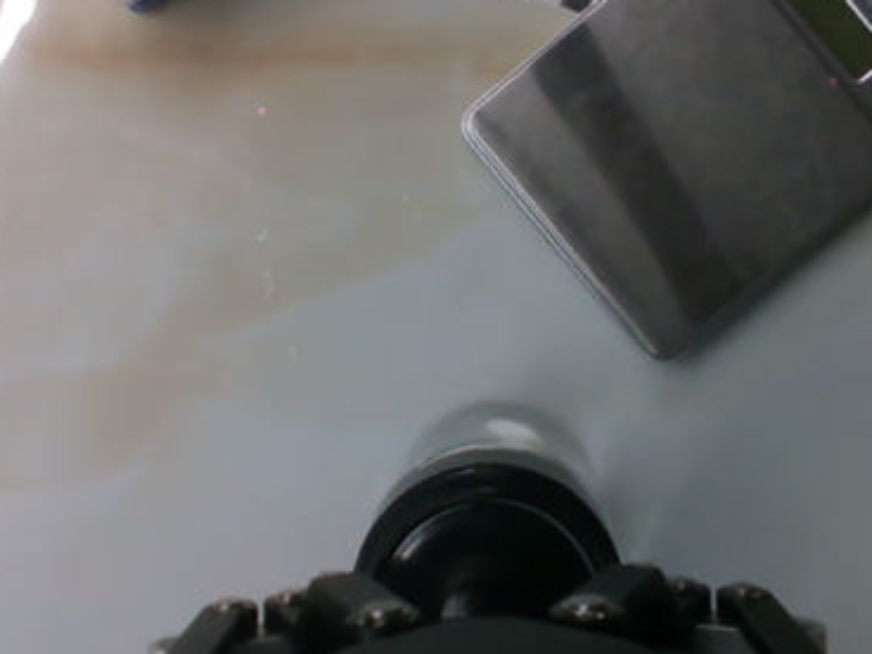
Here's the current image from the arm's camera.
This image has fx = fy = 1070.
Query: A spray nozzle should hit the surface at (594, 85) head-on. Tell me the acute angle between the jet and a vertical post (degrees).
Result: 1°
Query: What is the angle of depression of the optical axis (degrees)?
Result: 85°
